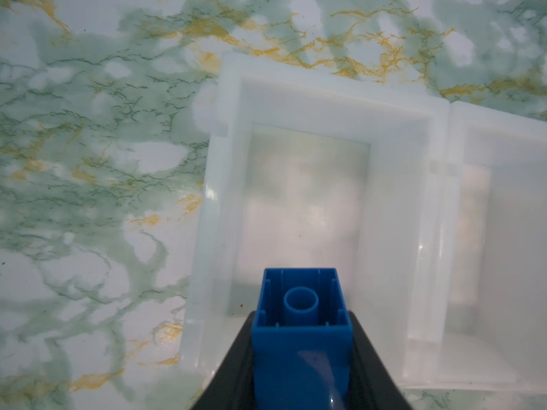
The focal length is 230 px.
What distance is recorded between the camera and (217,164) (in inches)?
4.41

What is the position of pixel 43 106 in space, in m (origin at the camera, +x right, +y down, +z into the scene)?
(-0.164, -0.067, 0.186)

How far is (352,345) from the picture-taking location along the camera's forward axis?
76mm

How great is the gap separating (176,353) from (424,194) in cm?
20.7

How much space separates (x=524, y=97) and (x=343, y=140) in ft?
0.608

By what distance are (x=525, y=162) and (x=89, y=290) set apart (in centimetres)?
34.3

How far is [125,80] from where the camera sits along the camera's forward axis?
185 millimetres

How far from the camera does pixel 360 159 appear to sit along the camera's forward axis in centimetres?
18.7

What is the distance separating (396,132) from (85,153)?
0.732ft

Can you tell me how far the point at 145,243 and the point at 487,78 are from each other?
32.4cm

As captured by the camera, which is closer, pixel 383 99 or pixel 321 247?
pixel 383 99

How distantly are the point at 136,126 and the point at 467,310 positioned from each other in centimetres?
31.5

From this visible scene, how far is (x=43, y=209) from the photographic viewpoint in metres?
0.190

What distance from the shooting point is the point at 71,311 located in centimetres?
19.5

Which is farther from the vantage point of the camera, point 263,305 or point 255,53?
point 255,53

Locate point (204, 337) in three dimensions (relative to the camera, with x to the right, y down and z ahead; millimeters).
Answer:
(-31, 58, 119)

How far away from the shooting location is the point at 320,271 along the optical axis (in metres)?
0.100

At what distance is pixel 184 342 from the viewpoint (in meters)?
0.117

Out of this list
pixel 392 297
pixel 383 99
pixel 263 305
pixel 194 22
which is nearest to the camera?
pixel 263 305

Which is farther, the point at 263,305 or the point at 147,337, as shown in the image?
the point at 147,337

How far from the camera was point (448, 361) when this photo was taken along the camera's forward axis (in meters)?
0.163

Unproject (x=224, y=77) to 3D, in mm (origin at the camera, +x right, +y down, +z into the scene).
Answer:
(-22, -57, 110)

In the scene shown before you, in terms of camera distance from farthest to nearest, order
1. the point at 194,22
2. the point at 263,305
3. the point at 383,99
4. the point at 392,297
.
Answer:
the point at 194,22 > the point at 392,297 > the point at 383,99 > the point at 263,305
